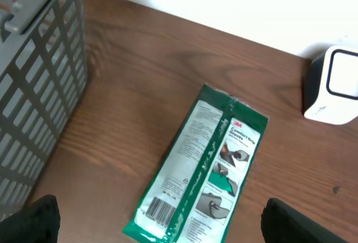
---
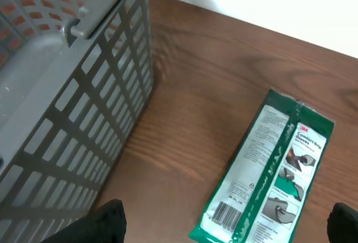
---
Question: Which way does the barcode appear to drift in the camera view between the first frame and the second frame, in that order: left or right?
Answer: right

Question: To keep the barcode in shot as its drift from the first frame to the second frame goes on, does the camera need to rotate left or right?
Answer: right

